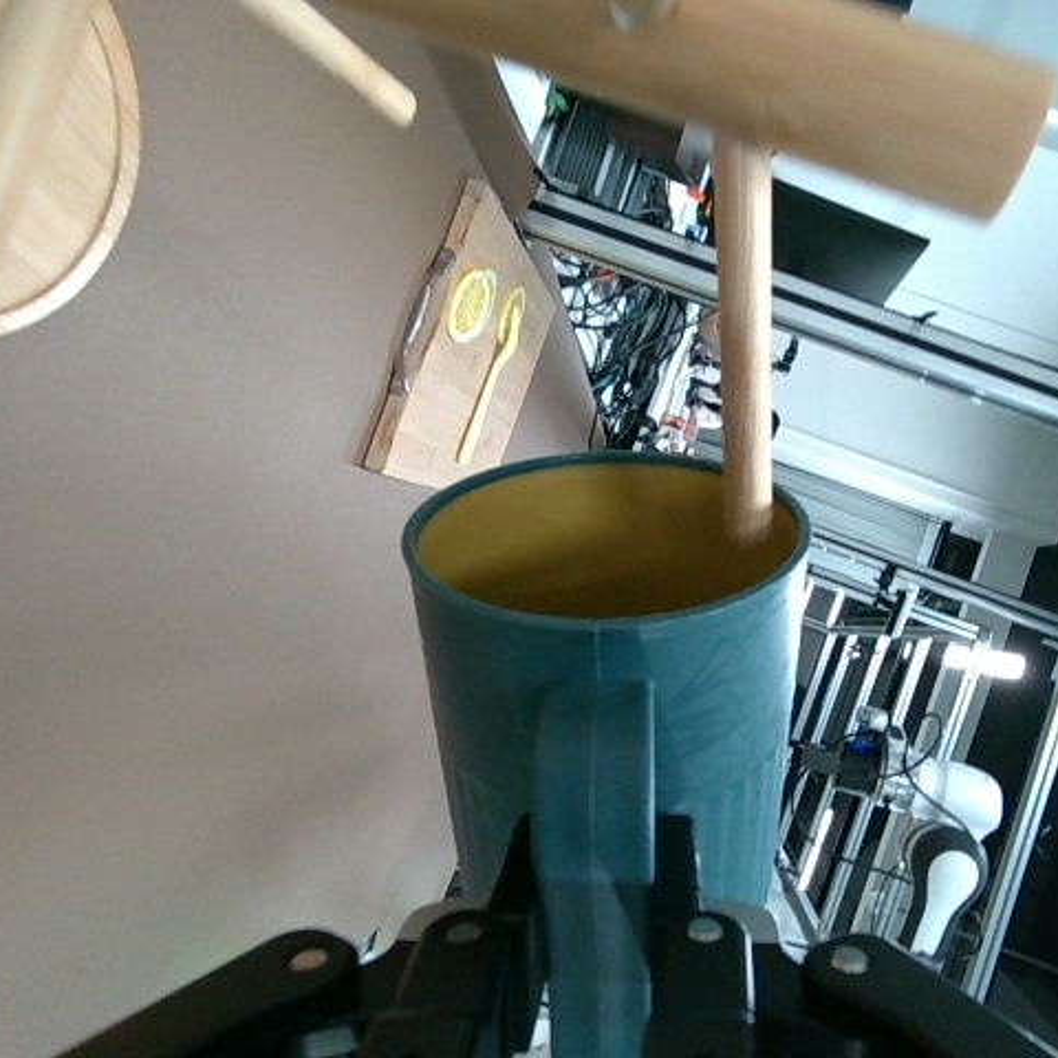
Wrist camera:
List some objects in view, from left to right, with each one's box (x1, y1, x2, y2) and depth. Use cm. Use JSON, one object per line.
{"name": "wooden cutting board", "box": [364, 181, 555, 487], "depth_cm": 69.2}
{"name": "yellow lemon slice", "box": [447, 269, 496, 344], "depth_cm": 68.6}
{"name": "yellow spoon", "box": [456, 287, 527, 465], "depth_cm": 79.7}

